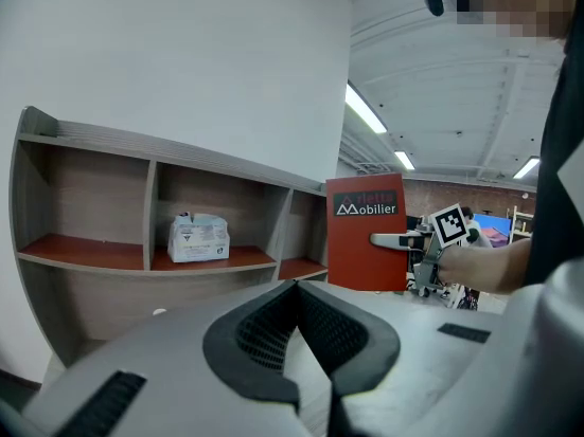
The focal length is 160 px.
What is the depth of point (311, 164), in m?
0.639
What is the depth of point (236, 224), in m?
0.472
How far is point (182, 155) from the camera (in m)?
0.337
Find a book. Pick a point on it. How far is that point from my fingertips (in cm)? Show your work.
Where the fingertips would meet: at (308, 276), depth ≈ 11.0 cm
Book: at (366, 240), depth ≈ 31.2 cm
Forward = object depth - fingertip depth = 31.2 - 11.0 = 20.2 cm
Right of the fingertips ≈ 13.5 cm
Down from the fingertips ≈ 2.5 cm
Distance = sqrt(forward^2 + right^2 + down^2) = sqrt(20.2^2 + 13.5^2 + 2.5^2) = 24.4 cm
